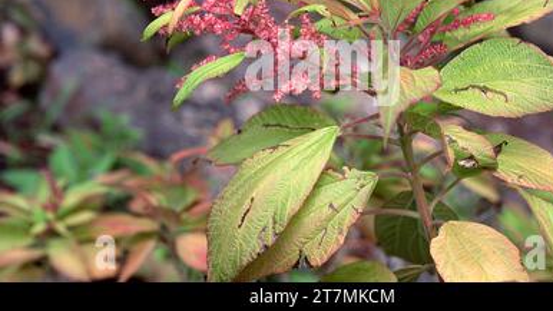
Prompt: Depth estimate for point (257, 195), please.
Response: About 29.5 inches

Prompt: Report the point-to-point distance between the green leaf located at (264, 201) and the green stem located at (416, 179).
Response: About 5.4 inches

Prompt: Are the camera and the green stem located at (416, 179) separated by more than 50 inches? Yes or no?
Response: No

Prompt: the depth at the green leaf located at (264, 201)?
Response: About 29.3 inches

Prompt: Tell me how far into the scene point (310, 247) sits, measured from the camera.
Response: About 29.6 inches

